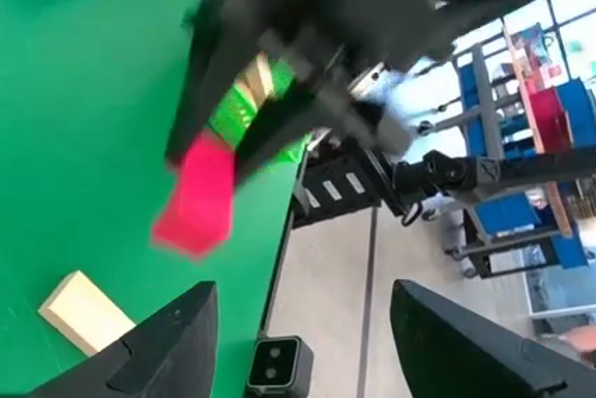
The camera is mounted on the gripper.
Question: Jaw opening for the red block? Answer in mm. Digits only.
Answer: 29

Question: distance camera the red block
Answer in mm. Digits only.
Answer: 213

